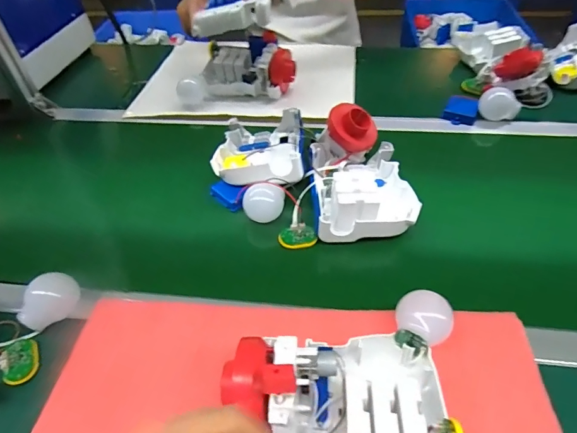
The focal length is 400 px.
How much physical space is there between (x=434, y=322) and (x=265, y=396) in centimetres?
20.0

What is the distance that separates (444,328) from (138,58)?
101.7 centimetres

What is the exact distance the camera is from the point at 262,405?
340 mm

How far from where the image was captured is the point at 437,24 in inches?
60.94

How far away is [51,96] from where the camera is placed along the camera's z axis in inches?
33.20

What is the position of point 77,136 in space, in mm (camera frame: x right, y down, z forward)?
(-481, -182, 921)

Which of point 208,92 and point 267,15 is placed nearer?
point 267,15

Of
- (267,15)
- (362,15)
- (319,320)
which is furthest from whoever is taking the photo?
(362,15)

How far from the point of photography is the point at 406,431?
0.34 meters

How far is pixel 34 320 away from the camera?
1.615 ft

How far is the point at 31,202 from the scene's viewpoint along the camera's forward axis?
3.327 ft

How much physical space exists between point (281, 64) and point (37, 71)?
0.49 m

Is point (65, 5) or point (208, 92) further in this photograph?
point (65, 5)

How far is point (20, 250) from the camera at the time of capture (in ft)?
3.37

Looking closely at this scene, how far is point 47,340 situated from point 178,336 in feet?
0.53

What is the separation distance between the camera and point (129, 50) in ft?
3.54

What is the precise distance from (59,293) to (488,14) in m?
1.67

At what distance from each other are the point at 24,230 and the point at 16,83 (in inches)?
16.03

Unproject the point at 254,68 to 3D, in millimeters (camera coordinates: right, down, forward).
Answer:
(-68, -297, 811)

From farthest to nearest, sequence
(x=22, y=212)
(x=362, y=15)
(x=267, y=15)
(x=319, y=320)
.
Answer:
1. (x=362, y=15)
2. (x=22, y=212)
3. (x=267, y=15)
4. (x=319, y=320)

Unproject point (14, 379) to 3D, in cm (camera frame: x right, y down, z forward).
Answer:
(-30.6, 18.2, 45.0)

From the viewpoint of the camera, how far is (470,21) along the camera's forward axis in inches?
59.04

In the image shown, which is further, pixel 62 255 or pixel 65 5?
pixel 62 255
